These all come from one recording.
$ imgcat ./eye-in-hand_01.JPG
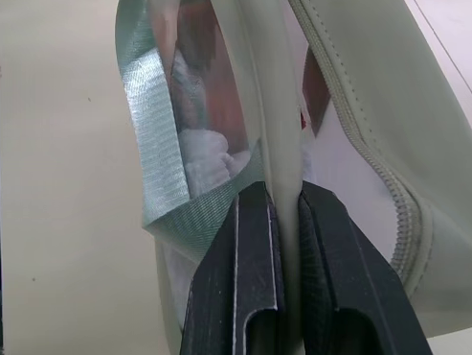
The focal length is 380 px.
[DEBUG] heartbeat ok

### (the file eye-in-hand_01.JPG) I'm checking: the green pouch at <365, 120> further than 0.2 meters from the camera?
no

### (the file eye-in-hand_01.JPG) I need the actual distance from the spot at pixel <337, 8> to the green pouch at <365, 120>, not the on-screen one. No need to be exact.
About 0.04 meters.

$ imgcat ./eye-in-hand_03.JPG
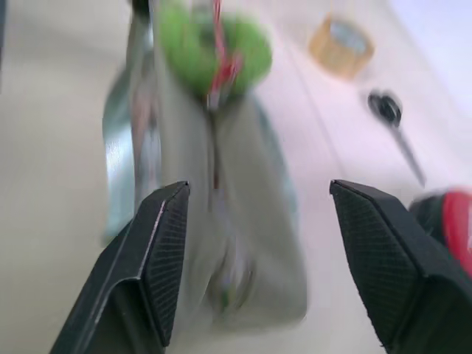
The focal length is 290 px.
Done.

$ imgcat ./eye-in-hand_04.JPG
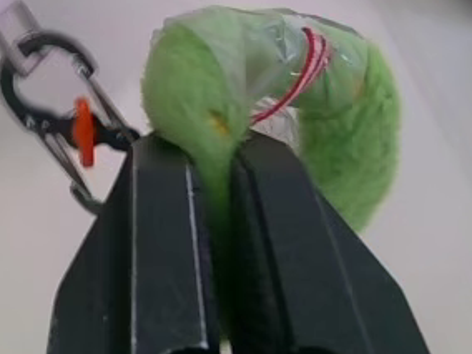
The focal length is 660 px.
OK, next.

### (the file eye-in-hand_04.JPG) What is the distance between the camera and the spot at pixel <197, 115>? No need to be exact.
Depth: 0.08 meters.

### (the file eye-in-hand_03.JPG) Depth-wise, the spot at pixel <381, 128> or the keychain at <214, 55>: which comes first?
Looks like the keychain at <214, 55>.

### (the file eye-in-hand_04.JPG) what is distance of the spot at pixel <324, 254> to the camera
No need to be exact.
0.07 meters from the camera.

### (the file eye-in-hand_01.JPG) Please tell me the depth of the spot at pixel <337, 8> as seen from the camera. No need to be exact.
Looks like 0.12 meters.

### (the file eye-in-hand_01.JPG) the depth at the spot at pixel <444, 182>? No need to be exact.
About 0.10 meters from the camera.

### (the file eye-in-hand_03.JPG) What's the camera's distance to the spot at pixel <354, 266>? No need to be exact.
That's 0.08 meters.

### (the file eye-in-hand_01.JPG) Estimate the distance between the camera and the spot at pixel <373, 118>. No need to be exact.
It's roughly 0.11 meters from the lens.

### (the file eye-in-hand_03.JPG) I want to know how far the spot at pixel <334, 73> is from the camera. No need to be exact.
I'd estimate 0.51 meters.

